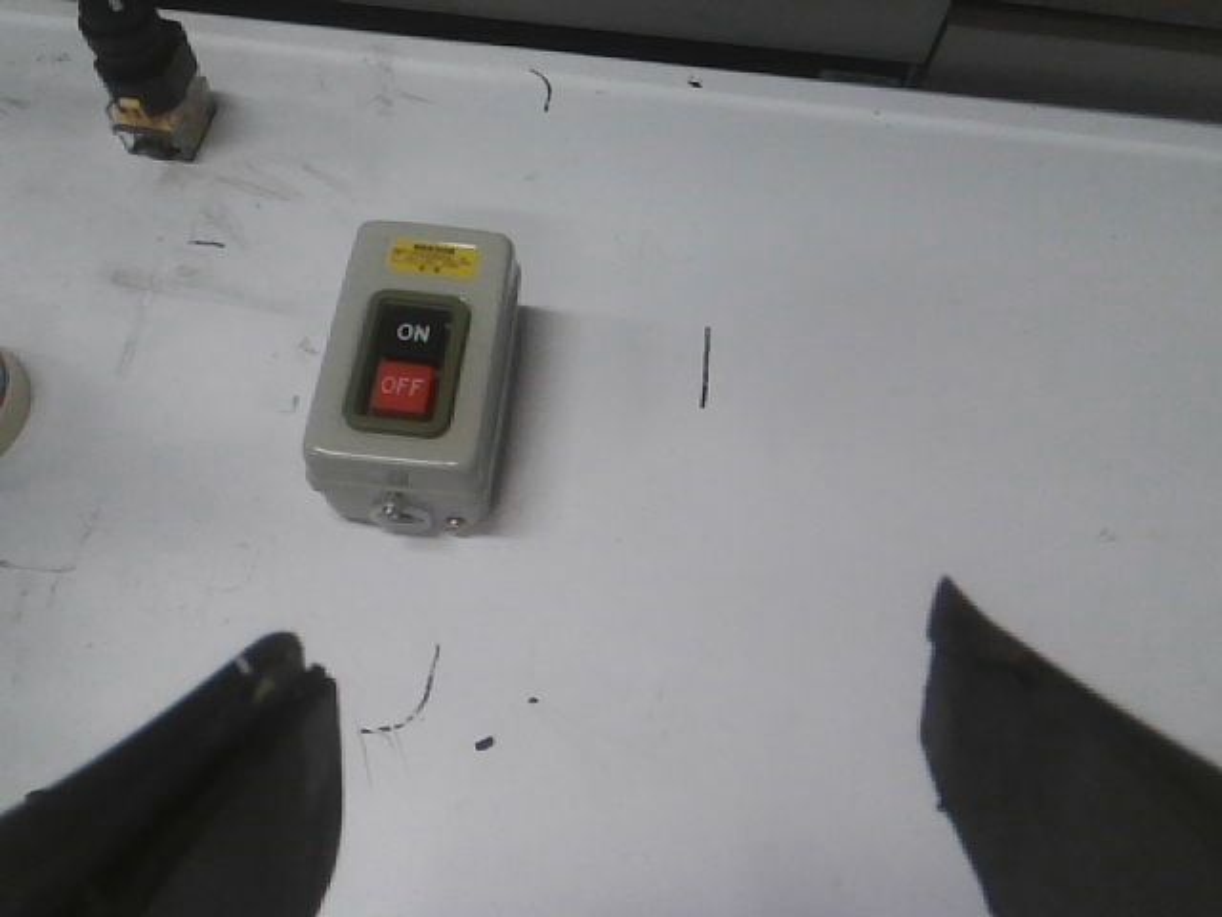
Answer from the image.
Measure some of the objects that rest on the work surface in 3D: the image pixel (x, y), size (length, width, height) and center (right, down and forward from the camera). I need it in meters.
gray switch box: [403, 428]; [0.097, 0.058, 0.054]; [-0.064, -0.025, 0.327] m

